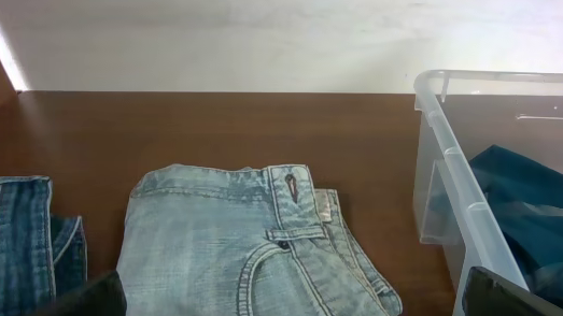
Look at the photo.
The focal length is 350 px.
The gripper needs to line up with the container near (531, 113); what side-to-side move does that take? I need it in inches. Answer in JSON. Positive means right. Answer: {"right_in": 8.5}
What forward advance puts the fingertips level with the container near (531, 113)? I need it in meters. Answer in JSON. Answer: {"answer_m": 0.239}
